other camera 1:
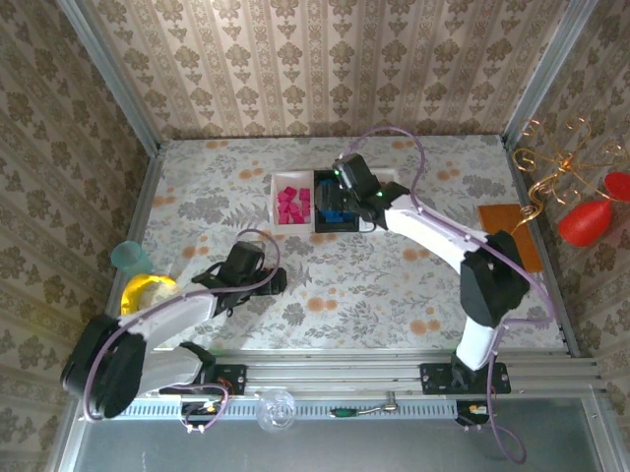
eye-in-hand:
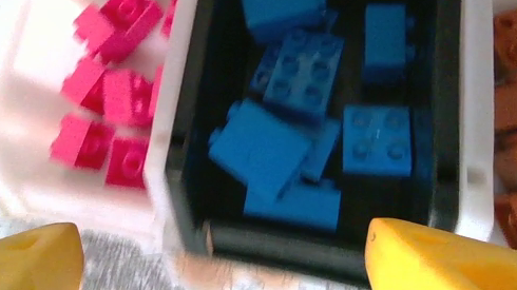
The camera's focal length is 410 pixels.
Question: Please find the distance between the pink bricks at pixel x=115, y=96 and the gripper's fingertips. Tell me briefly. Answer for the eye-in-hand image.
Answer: I estimate 7.1in.

